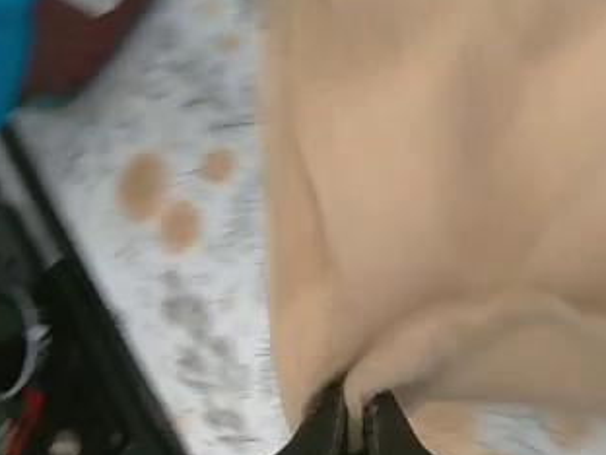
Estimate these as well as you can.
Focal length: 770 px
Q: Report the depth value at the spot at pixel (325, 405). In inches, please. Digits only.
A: 5.0
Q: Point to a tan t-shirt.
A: (597, 195)
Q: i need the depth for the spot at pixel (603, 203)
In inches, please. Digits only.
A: 8.5
